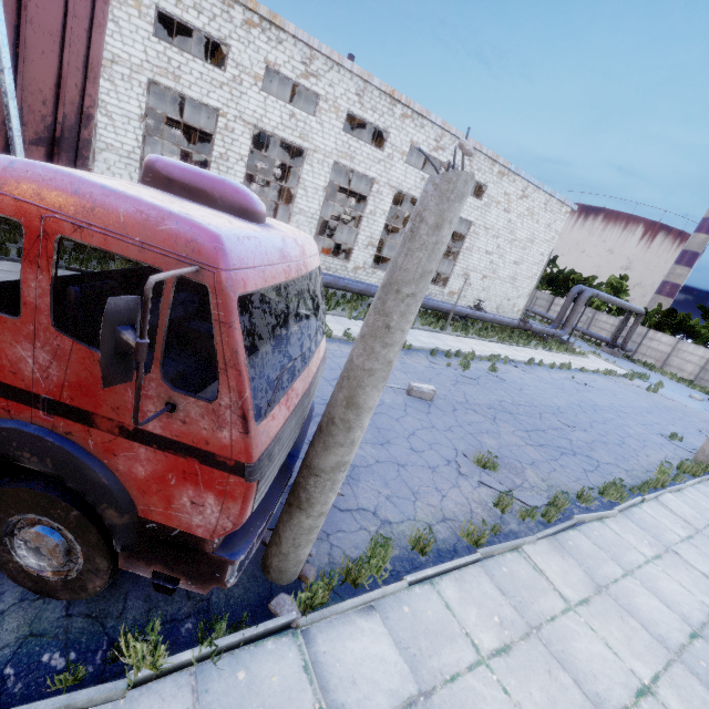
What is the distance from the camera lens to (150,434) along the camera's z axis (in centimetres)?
249

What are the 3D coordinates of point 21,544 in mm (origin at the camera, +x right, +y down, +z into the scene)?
(-2854, 1629, 3039)

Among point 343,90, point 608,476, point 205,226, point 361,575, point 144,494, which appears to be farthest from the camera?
point 343,90

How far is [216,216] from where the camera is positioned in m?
2.66

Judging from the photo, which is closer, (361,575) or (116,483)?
(116,483)

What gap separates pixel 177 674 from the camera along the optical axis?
10.3ft

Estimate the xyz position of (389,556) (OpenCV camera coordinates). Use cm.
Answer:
(46, 268, 470)

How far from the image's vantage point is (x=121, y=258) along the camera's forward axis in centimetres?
1256

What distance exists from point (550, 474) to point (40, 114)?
11.2 m

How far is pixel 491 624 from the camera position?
14.8ft

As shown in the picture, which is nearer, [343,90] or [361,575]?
[361,575]

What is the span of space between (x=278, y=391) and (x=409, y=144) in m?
22.8

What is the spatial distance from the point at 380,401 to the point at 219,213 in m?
7.27

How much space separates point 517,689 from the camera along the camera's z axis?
12.8 ft

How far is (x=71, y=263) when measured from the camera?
37.6 feet

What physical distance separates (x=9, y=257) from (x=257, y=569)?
39.7ft

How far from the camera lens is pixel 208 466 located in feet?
8.29

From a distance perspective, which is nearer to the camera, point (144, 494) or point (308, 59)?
point (144, 494)

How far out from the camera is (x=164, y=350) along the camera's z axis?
7.51 ft

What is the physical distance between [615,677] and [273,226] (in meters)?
6.72

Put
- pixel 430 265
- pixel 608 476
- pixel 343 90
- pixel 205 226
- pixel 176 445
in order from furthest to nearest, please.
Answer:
1. pixel 343 90
2. pixel 608 476
3. pixel 430 265
4. pixel 176 445
5. pixel 205 226

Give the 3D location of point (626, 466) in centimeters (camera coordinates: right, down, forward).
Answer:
(819, 339, 1068)

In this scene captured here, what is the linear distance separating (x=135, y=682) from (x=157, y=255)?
3468 mm
